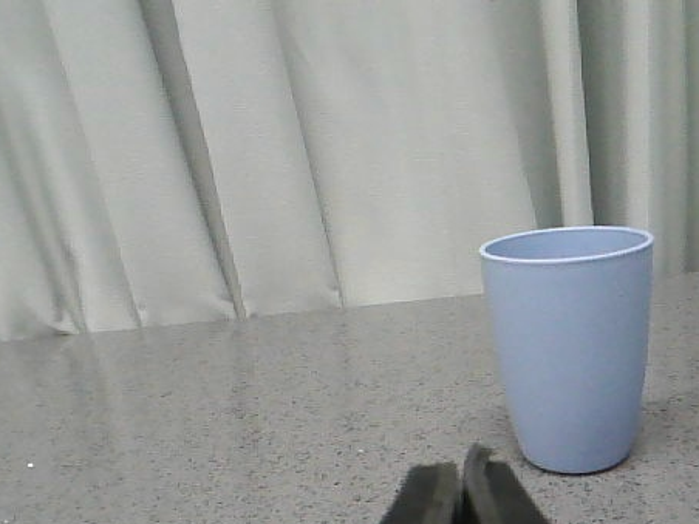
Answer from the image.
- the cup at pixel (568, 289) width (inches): 3
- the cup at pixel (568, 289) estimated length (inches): 5
